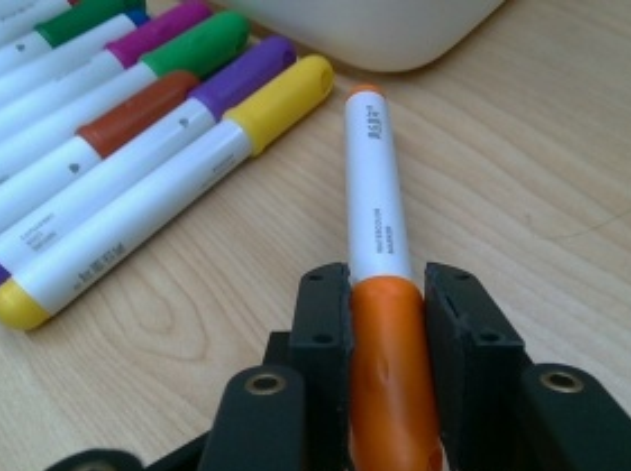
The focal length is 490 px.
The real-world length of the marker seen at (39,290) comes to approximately 0.13 m.
